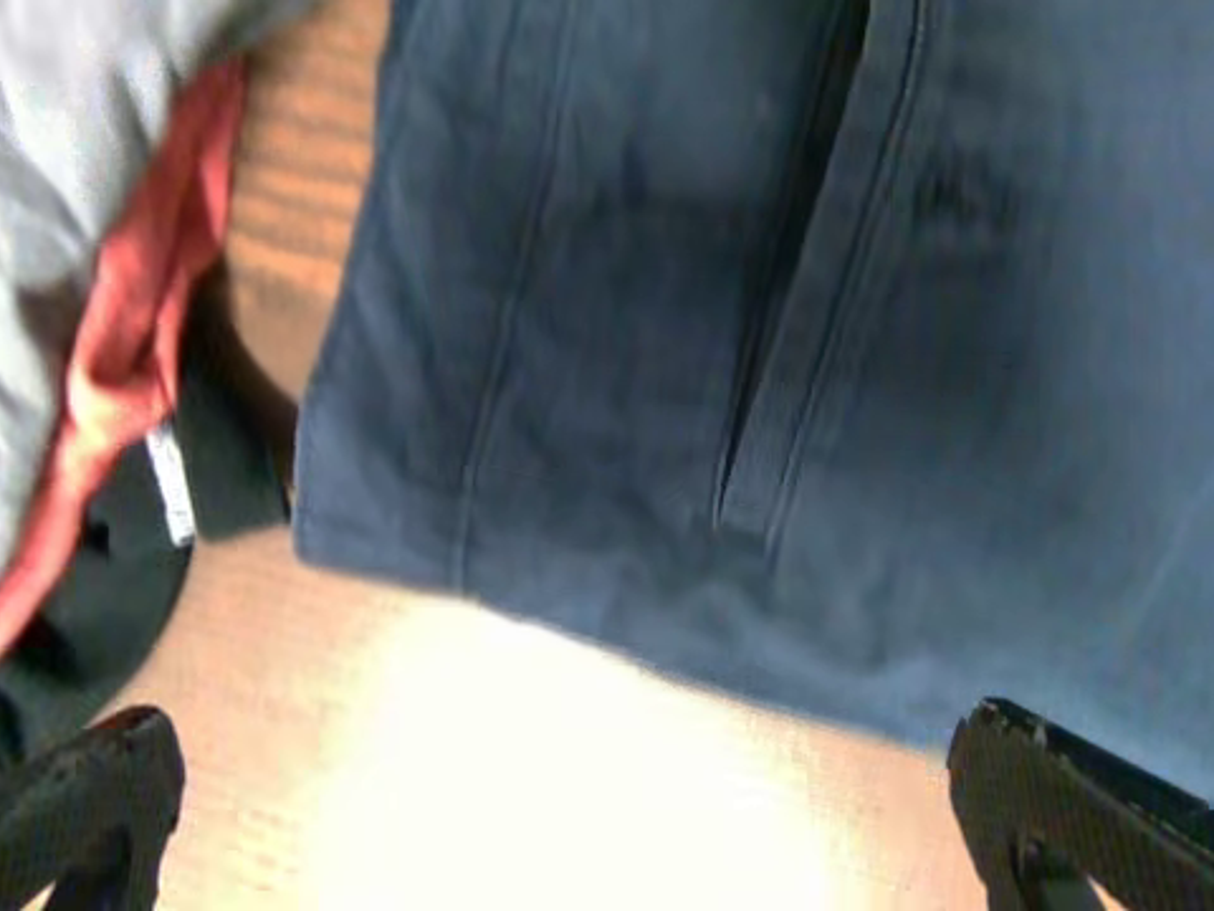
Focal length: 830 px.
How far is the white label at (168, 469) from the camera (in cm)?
20.6
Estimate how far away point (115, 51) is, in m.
0.168
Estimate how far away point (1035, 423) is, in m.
0.199
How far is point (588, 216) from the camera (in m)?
0.211
